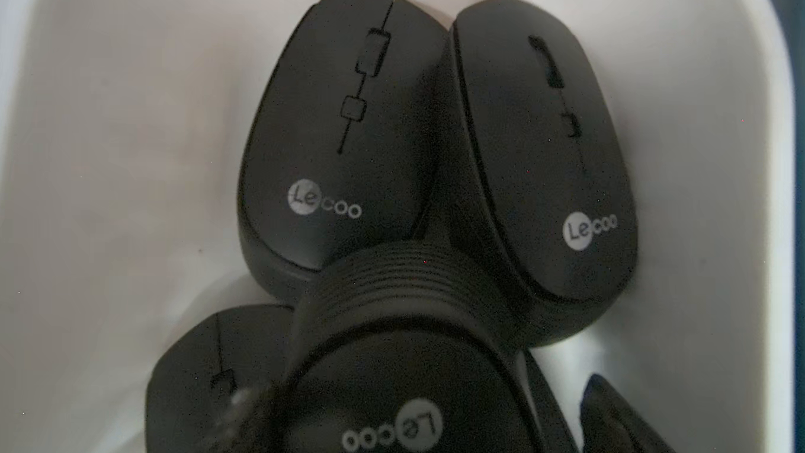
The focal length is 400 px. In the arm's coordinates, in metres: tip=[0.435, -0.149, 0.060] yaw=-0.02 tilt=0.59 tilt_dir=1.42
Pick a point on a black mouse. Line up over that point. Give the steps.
Black mouse: at (404, 437)
Going straight down, the gripper lands at: (428, 394)
Error right in the picture ~ -0.007 m
Error up in the picture ~ 0.001 m
Picture right, in the arm's axes = (cos(yaw), sin(yaw)) = (cos(-0.02), sin(-0.02)) = (1.000, -0.020)
Picture up, in the arm's axes = (-sin(yaw), cos(yaw)) = (0.020, 1.000)
Move = error right * picture right + error up * picture up = -0.007 * (1.000, -0.020) + 0.001 * (0.020, 1.000) = (-0.007, 0.001) m
New position = tip + move = (0.435, -0.149) + (-0.007, 0.001) = (0.428, -0.148) m
Distance to move = sqrt((-0.007)**2 + 0.001**2) = 0.007 m
Lined up before moving (within 0.02 m)? 0.007 < 0.02, so yes
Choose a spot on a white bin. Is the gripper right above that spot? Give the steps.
White bin: at (747, 128)
Going straight down, the gripper lands at: (428, 394)
Error right in the picture ~ 0.069 m
Error up in the picture ~ 0.057 m
Picture right, in the arm's axes = (cos(yaw), sin(yaw)) = (cos(-0.02), sin(-0.02)) = (1.000, -0.020)
Picture up, in the arm's axes = (-sin(yaw), cos(yaw)) = (0.020, 1.000)
Move = error right * picture right + error up * picture up = 0.069 * (1.000, -0.020) + 0.057 * (0.020, 1.000) = (0.070, 0.056) m
New position = tip + move = (0.435, -0.149) + (0.070, 0.056) = (0.505, -0.093) m
Distance to move = sqrt(0.070**2 + 0.056**2) = 0.090 m
Lined up (within 0.02 m)? 0.090 >= 0.02, so no
